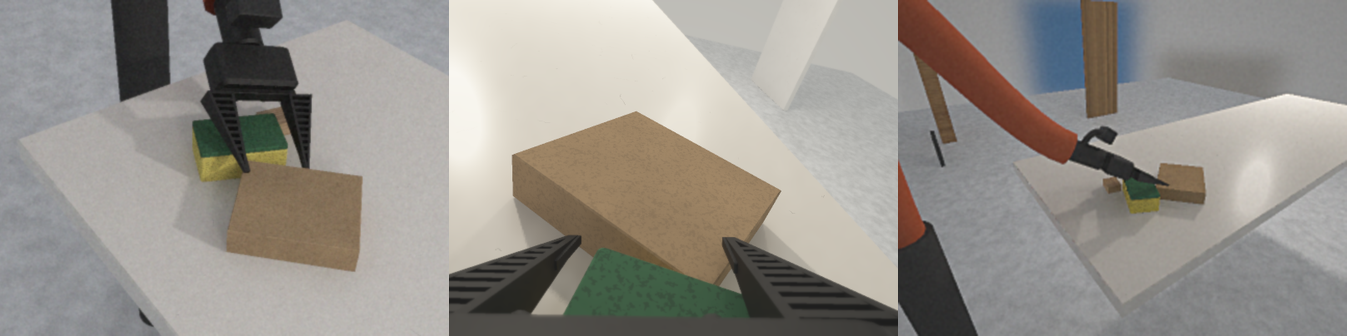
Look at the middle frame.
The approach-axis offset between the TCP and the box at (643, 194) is 2.3 centimeters.
